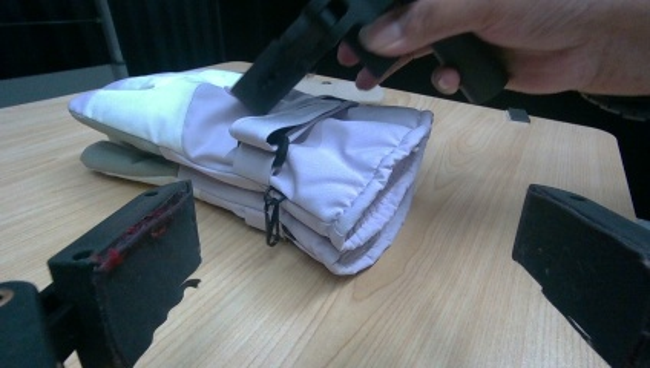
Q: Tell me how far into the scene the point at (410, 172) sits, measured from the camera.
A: I'd estimate 19.3 cm.
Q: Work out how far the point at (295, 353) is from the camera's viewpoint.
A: Approximately 14.0 cm.
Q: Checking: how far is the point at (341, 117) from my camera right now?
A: Somewhere near 20.2 cm.
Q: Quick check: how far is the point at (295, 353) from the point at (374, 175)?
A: Roughly 8.8 cm in a straight line.
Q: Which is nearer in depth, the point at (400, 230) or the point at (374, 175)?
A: It's the point at (374, 175).
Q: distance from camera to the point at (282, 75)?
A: It's 17.5 cm away.
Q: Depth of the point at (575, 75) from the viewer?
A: 17.1 cm or so.
